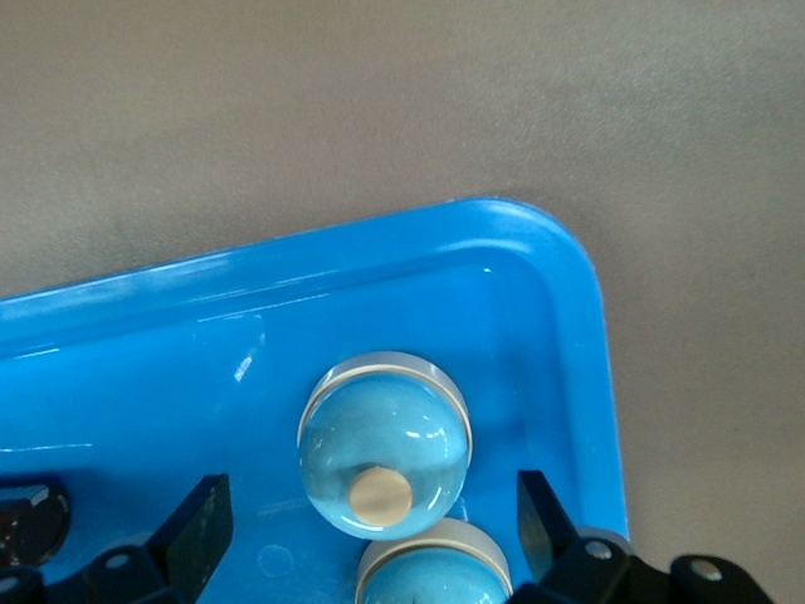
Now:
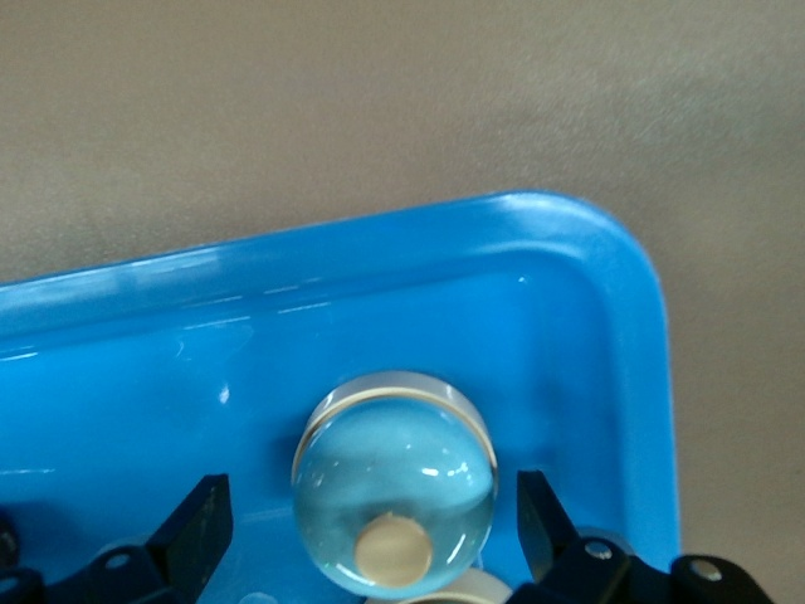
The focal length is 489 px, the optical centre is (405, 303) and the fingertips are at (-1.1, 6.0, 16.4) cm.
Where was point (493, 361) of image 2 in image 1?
[468, 341]
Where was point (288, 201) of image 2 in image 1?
[286, 209]
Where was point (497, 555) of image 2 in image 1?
[478, 509]
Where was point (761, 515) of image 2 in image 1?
[705, 469]
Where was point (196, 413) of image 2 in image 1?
[215, 392]
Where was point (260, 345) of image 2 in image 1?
[270, 331]
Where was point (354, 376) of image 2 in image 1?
[349, 357]
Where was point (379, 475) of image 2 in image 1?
[368, 436]
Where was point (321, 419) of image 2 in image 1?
[321, 392]
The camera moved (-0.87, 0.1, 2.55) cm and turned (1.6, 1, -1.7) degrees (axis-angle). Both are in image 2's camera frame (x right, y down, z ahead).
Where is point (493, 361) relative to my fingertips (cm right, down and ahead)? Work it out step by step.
Match in image 1: (468, 341)
Lens distortion: small
Without the rotation = (468, 341) rotated by (-1.6, -1, 1.7) degrees = (458, 356)
Shift in x = 458 - 493 = -35 px
Pixels from centre = 458 - 405 = 53 px
Depth = (focal length · move right - pixels from centre · move ahead) / shift = (489 · (-0.87) - 53 · 2.55) / (-35) = (-425.43 - 135.15) / (-35) = -560.58 / (-35) = 16.0 cm
Right of the camera = (x - centre x) · depth / focal length = (493 - 405) · 16.0 / 489 = 2.9 cm
Down from the camera = (y - centre y) · depth / focal length = (361 - 303) · 16.0 / 489 = 1.9 cm
Offset = (right, down, depth) - fingertips = (2.9, 1.9, 16.0) - (-1.1, 6.0, 16.4) = (4.0, -4.1, -0.4) cm
Between the fingers? no
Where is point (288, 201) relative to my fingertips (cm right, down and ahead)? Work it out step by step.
Match in image 1: (286, 209)
Lens distortion: small
Without the rotation = (286, 209) rotated by (-1.6, -1, 1.7) degrees = (280, 219)
Shift in y = 219 - 201 = 18 px
Pixels from centre = 219 - 303 = -84 px
Depth = (focal length · move down - pixels from centre · move ahead) / shift = (489 · 0.1 - (-84) · 2.55) / 18 = (48.9 - (-214.2)) / 18 = 263.1 / 18 = 14.6 cm
Right of the camera = (x - centre x) · depth / focal length = (288 - 405) · 14.6 / 489 = -3.5 cm
Down from the camera = (y - centre y) · depth / focal length = (201 - 303) · 14.6 / 489 = -3.0 cm
Offset = (right, down, depth) - fingertips = (-3.5, -3.0, 14.6) - (-1.1, 6.0, 16.4) = (-2.4, -9.0, -1.8) cm
Between the fingers? no
